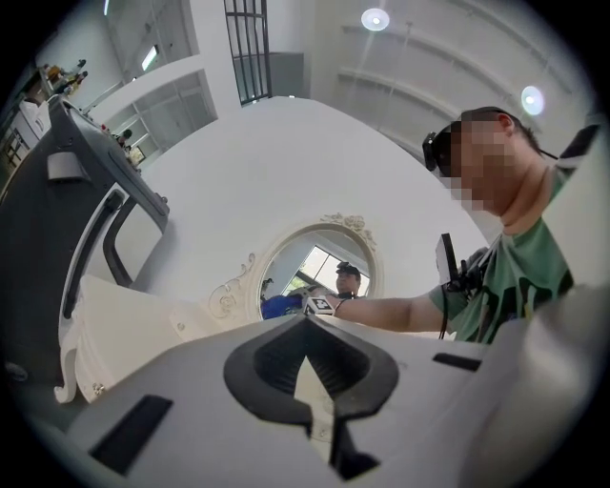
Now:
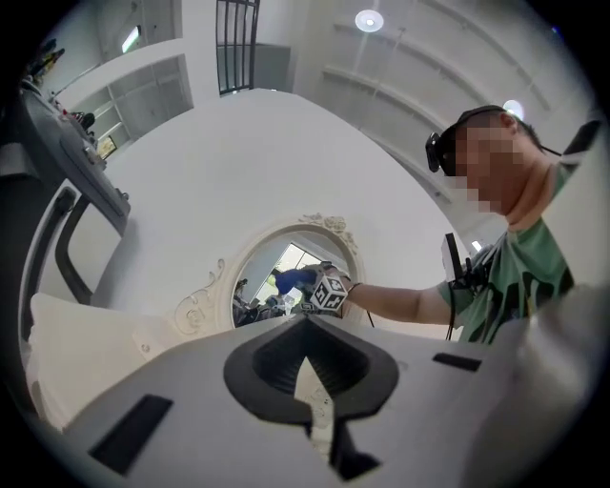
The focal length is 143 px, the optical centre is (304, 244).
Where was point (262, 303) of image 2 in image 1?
[286, 296]
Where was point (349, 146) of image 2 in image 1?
[367, 148]
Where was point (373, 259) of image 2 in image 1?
[391, 256]
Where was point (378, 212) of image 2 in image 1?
[397, 211]
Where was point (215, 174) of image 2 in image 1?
[244, 181]
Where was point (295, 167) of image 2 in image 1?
[316, 171]
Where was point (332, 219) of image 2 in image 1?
[351, 218]
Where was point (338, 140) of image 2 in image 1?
[357, 143]
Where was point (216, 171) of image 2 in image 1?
[245, 177]
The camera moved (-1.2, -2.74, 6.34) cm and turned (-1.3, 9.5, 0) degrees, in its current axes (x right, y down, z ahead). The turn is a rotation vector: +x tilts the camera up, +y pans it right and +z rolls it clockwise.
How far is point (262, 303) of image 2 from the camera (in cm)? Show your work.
Match in image 1: (286, 296)
Lens distortion: small
Without the rotation = (286, 296) rotated by (1.3, -9.5, 0) degrees = (261, 294)
Disparity in y = 294 - 303 = -9 px, too small to triangulate
Depth by eye ≈ 51.9 cm
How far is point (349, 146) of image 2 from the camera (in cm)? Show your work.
Match in image 1: (367, 148)
Lens distortion: too large to triangulate
Depth by eye ≈ 113.1 cm
